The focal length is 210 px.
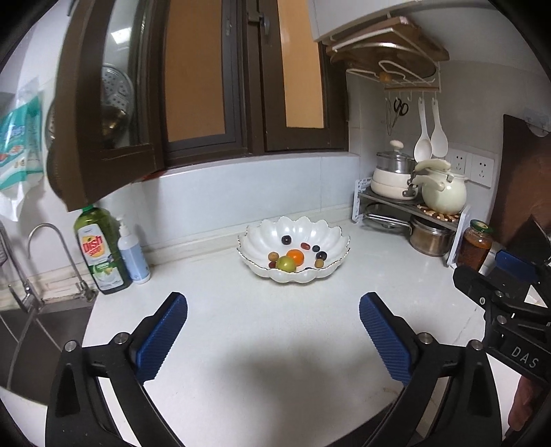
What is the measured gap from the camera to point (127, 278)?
45.9cm

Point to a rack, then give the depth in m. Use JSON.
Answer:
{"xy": [413, 210], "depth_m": 0.527}

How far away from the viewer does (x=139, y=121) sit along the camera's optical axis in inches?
14.98

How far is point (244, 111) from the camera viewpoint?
60.3 cm

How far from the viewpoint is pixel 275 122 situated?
617mm

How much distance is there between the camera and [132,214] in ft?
1.61

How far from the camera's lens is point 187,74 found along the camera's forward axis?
1.673 feet

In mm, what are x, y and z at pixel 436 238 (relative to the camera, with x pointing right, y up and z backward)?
(480, -16, -490)

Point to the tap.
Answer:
(70, 255)

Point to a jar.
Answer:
(476, 244)

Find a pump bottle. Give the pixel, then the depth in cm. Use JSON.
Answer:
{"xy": [132, 250], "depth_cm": 43.6}

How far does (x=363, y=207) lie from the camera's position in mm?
740

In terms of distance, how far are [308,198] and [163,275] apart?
1.687 ft

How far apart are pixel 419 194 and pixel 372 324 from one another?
0.70m

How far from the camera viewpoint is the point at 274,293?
0.45 m

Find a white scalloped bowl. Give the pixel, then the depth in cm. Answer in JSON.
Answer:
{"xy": [299, 226], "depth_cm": 63.9}

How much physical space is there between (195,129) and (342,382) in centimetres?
76.2

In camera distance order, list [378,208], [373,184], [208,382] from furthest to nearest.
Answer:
[378,208] > [373,184] > [208,382]

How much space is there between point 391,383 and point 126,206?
0.70m

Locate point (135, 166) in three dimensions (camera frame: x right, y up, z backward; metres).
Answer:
(-0.288, 0.139, -0.360)

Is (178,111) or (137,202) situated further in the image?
(178,111)

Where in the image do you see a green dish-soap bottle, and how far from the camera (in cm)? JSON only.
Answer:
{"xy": [99, 250], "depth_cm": 38.2}

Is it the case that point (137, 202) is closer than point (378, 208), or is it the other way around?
point (137, 202)
